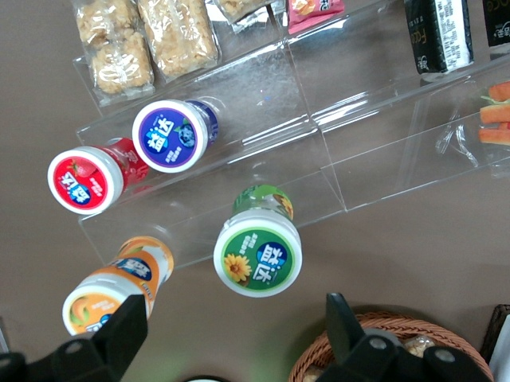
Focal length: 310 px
Suppose a toss meant for the orange-lidded bottle at [111, 295] hit the green gum instead. Did it go wide to the left or right of the target, as seen by the camera?
A) right
B) left
A
Which would survive longer if the image were gradually cropped from the left: the blue-lidded bottle at [172, 134] or the green gum?
A) the green gum
B) the blue-lidded bottle
A
If the photo were read like a map with north at the top, which of the blue-lidded bottle at [172, 134] or the green gum would be further north?
A) the blue-lidded bottle
B) the green gum
A
Should someone who says the orange-lidded bottle at [111, 295] appears right of the gripper in the wrist camera view be corrected?
A) no
B) yes
B
